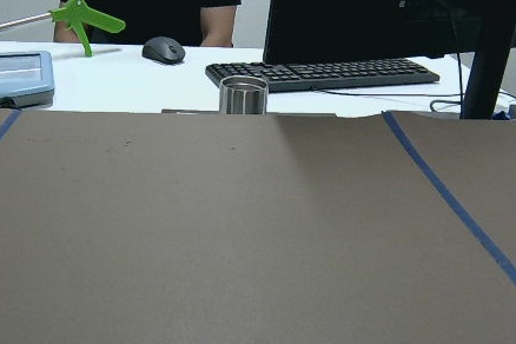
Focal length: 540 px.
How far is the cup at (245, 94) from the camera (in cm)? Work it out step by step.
True span ≈ 5.4 cm
Opposite edges: (219, 94), (266, 94)
Apparent span = 266 - 219 = 47 px
Distance = focal length * true span / apparent span = 540 * 5.4 / 47 = 62.0 cm
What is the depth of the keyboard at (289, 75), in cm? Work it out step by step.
True span ≈ 45.1 cm
Opposite edges: (210, 78), (434, 72)
Apparent span = sqrt((434 - 210)^2 + (78 - 72)^2) = 224 px
Distance = focal length * true span / apparent span = 540 * 45.1 / 224 = 108.7 cm
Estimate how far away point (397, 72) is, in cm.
107.2
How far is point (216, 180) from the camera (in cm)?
46.1
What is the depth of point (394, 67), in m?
1.093
